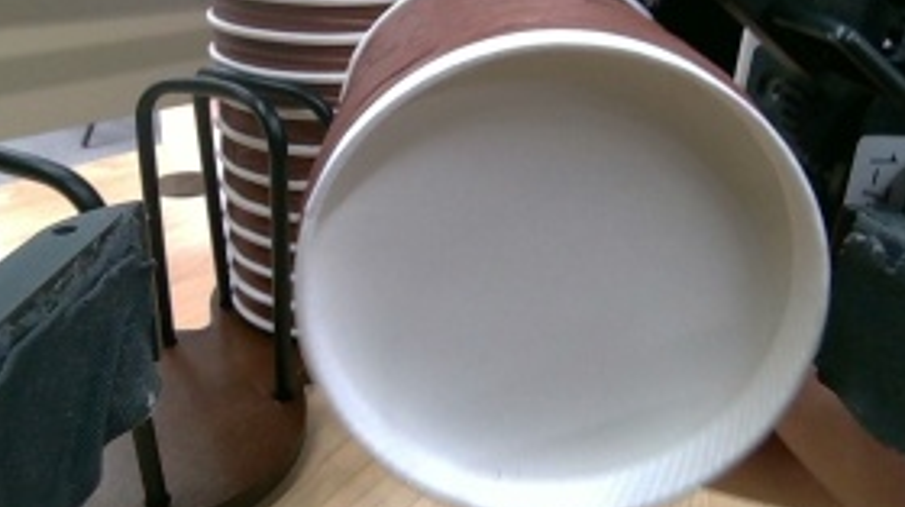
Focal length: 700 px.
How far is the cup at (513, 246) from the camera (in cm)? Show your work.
Physical size ≈ 6.4 cm
Edges: (305, 207), (825, 306)
Size in pixels = √((825 - 305)² + (306 - 207)²) = 529 px
Depth = focal length · physical size / size in pixels = 700 · 6.4 / 529 = 8.5 cm
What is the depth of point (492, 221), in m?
0.087
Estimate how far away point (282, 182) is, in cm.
24.4
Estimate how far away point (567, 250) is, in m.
0.088
